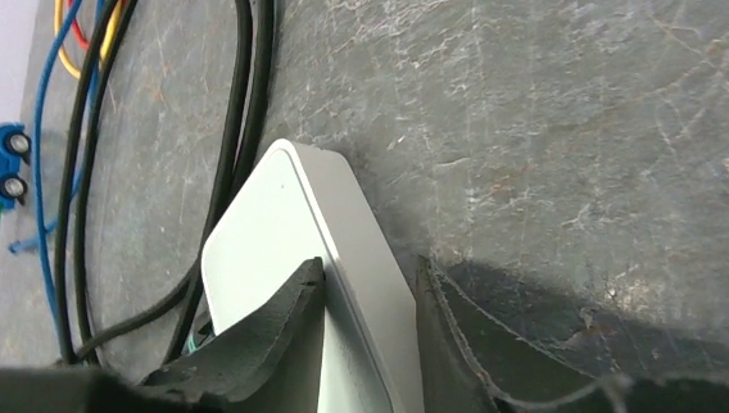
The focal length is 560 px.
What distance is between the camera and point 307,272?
0.13 metres

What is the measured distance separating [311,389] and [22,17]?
83.8 centimetres

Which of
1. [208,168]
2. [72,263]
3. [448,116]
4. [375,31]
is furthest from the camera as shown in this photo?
[72,263]

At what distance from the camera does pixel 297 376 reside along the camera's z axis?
0.09 m

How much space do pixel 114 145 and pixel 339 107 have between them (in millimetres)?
248

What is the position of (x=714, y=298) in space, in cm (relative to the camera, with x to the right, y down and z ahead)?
(6.5, 1.7, 10.1)

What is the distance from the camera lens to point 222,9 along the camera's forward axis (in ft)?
0.92

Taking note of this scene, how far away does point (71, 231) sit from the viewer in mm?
435

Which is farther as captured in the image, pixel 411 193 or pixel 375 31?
pixel 375 31

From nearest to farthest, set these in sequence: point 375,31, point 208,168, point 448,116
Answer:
point 448,116
point 375,31
point 208,168

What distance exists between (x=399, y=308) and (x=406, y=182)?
38 mm

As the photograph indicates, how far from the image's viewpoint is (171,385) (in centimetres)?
6.9

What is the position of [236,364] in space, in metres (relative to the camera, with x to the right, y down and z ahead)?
(-0.018, 0.023, 0.079)

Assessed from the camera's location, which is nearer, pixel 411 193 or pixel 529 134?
pixel 529 134

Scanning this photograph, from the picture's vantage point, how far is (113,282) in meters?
0.35

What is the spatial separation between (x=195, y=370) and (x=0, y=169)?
0.63 metres

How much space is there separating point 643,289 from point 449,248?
5.2 cm

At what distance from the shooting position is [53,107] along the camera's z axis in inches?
21.57

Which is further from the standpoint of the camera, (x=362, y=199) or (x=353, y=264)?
(x=362, y=199)

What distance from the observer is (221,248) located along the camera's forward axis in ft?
0.65

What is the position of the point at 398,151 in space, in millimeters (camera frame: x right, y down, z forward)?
(10, -17, 169)

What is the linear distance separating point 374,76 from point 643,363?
0.385 feet

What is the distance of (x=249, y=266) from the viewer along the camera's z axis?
0.18 m
